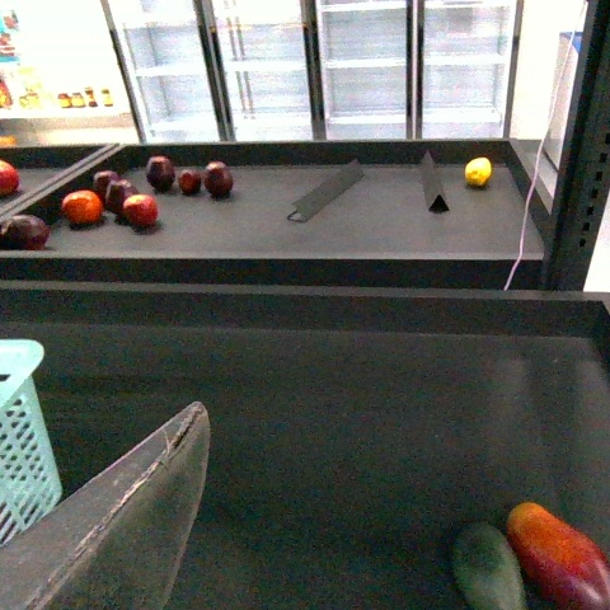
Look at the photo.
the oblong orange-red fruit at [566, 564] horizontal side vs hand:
Right.
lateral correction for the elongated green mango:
Right.
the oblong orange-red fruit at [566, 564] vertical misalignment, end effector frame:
Down 35.0 centimeters.
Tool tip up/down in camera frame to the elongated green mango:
Down.
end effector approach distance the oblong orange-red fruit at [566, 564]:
19.8 centimeters.
